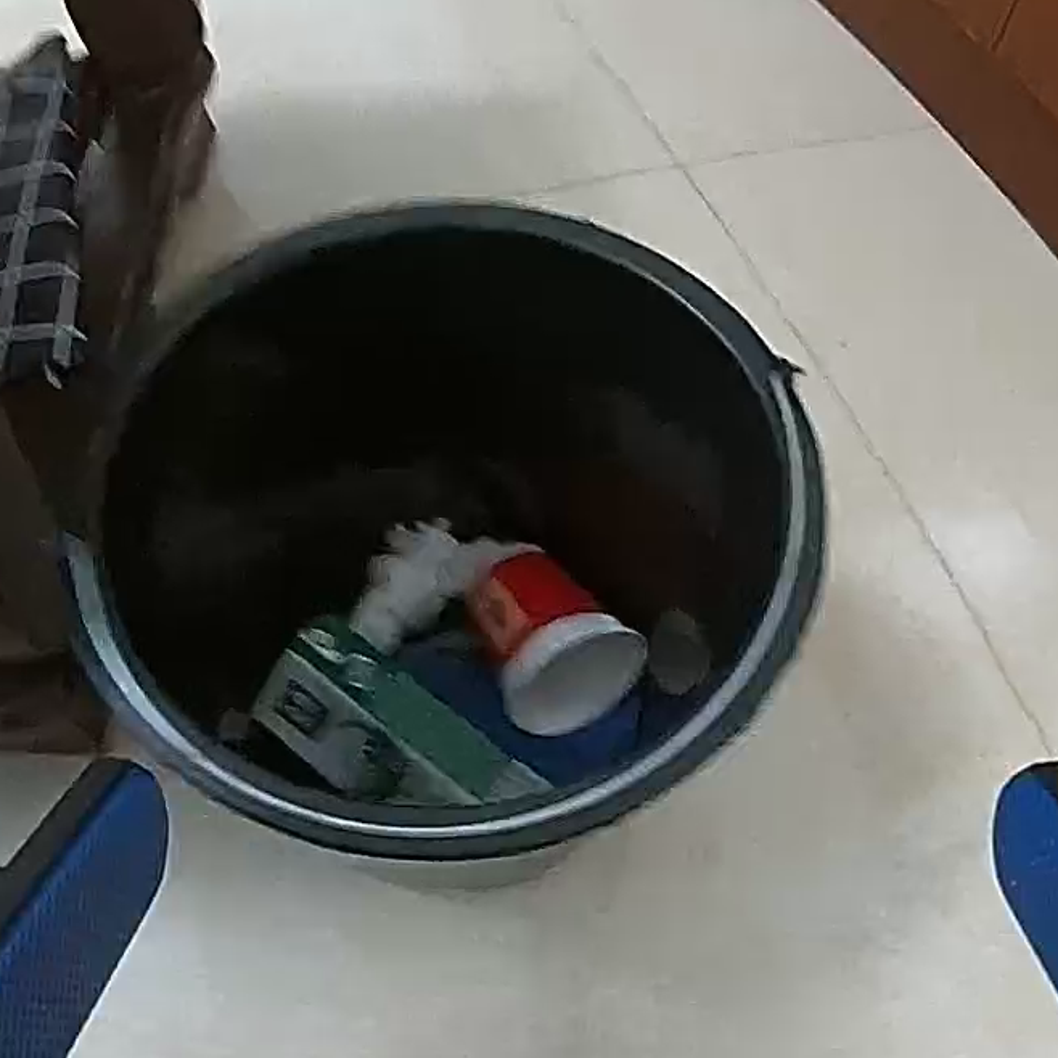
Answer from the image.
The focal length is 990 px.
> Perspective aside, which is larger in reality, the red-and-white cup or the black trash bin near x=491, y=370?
The black trash bin.
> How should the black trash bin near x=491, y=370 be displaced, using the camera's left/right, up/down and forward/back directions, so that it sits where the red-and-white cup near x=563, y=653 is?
Right by 3.1 centimetres, down by 12.8 centimetres, forward by 2.8 centimetres.
